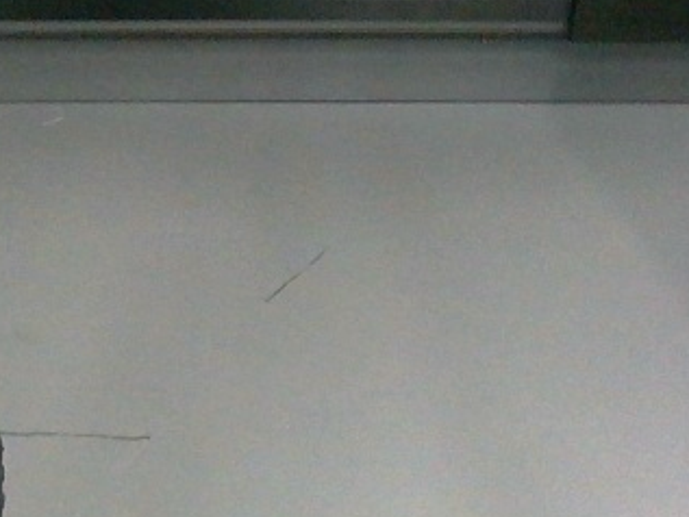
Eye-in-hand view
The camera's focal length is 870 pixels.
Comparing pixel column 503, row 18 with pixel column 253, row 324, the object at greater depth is pixel column 503, row 18.
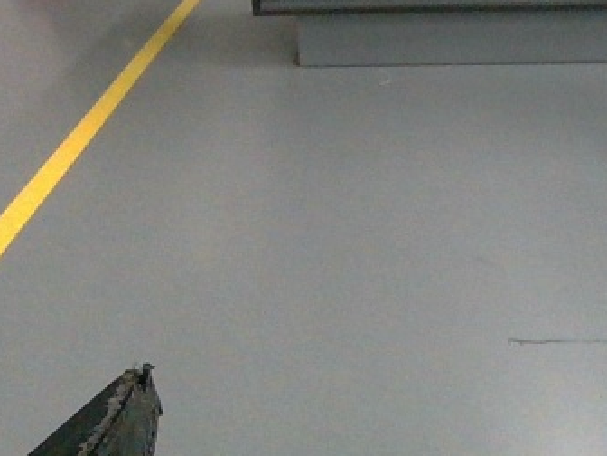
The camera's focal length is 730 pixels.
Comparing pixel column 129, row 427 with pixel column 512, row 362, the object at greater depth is pixel column 512, row 362.
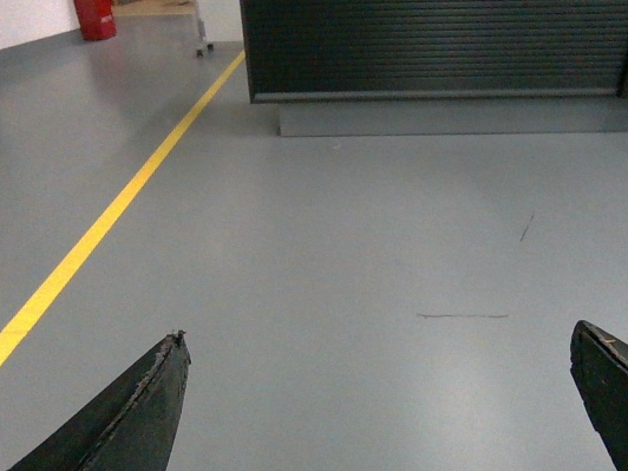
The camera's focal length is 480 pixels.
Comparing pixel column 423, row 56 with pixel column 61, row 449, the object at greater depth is pixel column 423, row 56.
